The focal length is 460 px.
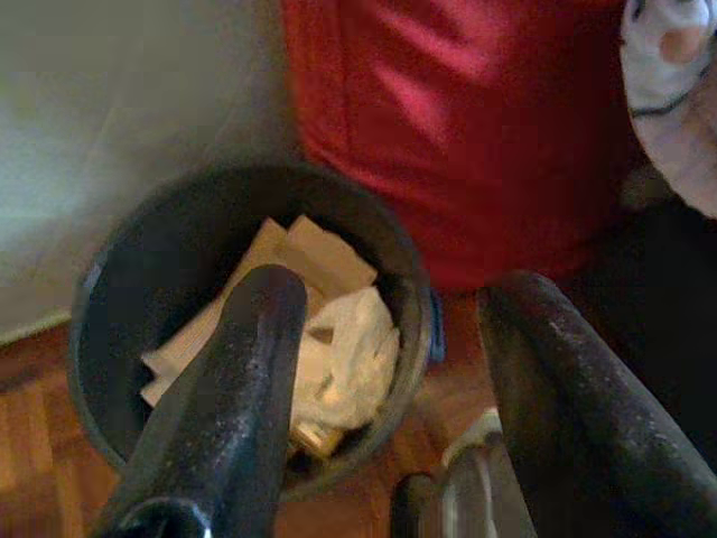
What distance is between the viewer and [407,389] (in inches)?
13.09

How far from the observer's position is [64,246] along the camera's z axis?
521 mm

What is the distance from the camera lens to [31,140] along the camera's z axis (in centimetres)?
39.2

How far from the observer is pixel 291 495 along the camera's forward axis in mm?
311

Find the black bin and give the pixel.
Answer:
(124, 291)

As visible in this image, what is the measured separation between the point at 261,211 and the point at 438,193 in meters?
0.179

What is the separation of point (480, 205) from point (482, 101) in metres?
0.135

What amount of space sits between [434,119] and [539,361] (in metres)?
0.300

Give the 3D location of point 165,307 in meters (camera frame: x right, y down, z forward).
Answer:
(-0.201, 0.041, 0.465)

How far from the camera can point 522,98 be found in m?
0.337

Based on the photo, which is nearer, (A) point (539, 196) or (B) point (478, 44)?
(B) point (478, 44)

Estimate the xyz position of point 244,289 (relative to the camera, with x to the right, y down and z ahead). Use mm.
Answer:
(-23, 4, 89)

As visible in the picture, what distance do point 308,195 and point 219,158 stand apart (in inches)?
5.42

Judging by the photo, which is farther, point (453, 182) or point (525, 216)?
point (525, 216)

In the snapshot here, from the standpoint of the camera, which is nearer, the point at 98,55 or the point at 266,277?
the point at 266,277

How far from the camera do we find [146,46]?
1.194 ft

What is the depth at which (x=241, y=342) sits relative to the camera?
69 millimetres

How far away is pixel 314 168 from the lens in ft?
1.355
